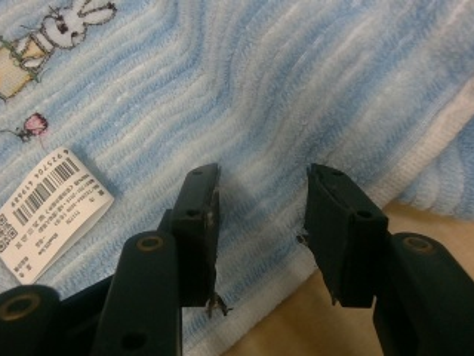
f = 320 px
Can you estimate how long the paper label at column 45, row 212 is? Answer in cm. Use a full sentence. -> Physically, the paper label at column 45, row 212 is about 4.1 centimetres in length.
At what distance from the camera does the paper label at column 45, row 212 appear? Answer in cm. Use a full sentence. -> From the viewpoint of this photo, the paper label at column 45, row 212 is 11.3 centimetres away.
